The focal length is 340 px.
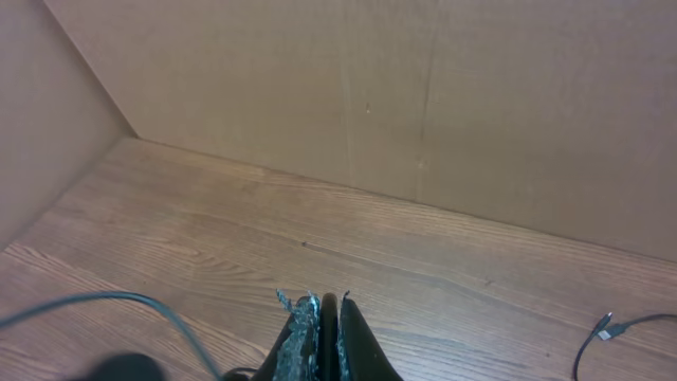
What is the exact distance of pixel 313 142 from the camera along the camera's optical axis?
727mm

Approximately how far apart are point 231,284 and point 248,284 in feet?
0.115

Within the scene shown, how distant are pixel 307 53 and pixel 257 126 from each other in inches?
9.72

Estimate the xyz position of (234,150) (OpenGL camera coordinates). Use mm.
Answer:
(-257, 96, -871)

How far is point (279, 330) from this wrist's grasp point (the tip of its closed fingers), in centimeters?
56.5

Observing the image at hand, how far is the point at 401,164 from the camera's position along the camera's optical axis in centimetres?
67.6

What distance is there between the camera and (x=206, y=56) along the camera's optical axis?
658 mm

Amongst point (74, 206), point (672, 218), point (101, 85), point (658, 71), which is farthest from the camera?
point (101, 85)

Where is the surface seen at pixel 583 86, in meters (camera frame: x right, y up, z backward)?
(0.320, 0.132, -0.439)

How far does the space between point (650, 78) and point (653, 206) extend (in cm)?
23.5

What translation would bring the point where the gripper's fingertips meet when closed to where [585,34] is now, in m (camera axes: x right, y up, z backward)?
(0.292, 0.215, -0.302)

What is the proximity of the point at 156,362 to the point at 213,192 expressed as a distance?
1.257 ft

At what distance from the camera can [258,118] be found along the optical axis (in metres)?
0.737

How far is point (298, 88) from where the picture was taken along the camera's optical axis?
631mm

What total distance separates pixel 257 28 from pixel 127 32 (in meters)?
0.327

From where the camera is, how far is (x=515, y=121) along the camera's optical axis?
512mm

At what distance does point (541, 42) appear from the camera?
0.422 m

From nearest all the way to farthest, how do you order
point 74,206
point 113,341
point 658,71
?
point 658,71, point 113,341, point 74,206

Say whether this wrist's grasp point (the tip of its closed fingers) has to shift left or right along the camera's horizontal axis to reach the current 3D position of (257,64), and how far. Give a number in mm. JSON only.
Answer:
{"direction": "left", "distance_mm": 142}

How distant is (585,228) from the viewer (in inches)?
24.12

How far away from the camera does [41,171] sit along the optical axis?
0.862 metres

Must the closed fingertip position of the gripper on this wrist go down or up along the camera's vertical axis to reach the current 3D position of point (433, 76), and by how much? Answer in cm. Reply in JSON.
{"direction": "up", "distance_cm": 20.2}

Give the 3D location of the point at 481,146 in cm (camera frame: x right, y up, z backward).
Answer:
(24.3, 7.0, -57.0)

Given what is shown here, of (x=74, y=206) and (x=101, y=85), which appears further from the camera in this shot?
(x=101, y=85)

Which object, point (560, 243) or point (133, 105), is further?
point (133, 105)

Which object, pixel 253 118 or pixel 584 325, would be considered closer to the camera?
pixel 584 325

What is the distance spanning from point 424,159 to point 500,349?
0.341 m
